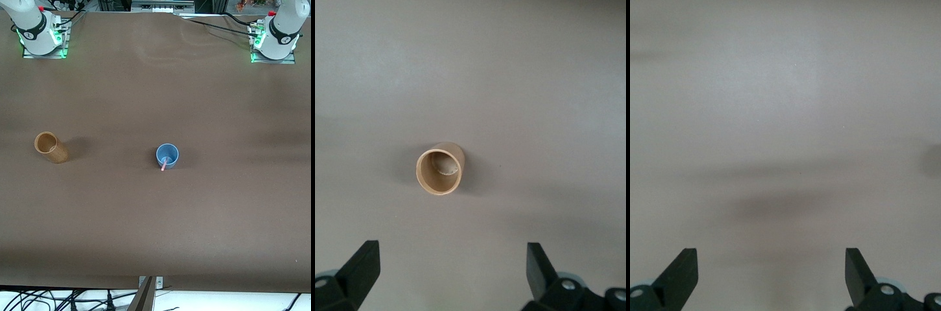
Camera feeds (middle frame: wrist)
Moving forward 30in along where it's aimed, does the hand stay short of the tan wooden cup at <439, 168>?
No

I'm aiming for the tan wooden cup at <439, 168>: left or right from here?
left

